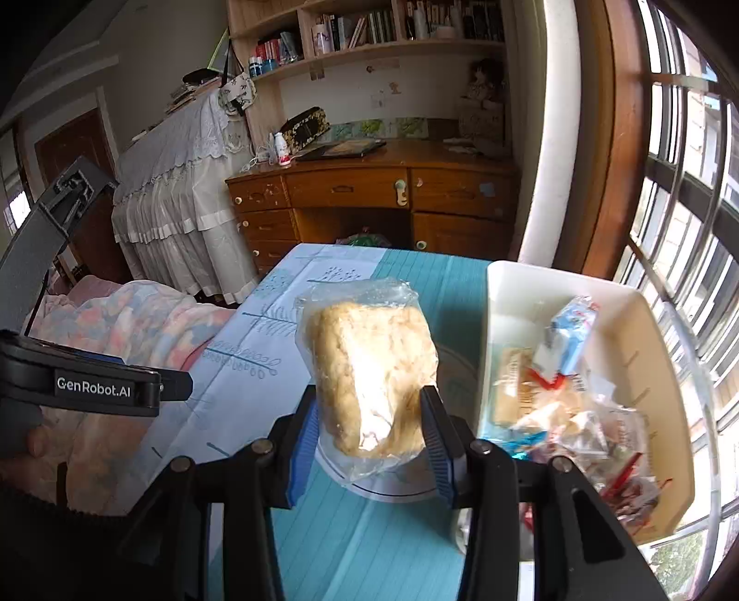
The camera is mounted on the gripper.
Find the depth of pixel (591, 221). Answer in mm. 466 millimetres
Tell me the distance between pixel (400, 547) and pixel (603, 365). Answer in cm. 33.3 centimetres
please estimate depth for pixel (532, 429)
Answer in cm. 20.0 centimetres
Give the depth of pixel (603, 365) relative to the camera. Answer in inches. 11.1 inches
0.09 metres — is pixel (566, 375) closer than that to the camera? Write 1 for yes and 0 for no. 0
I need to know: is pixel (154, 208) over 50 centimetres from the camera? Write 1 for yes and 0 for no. 1
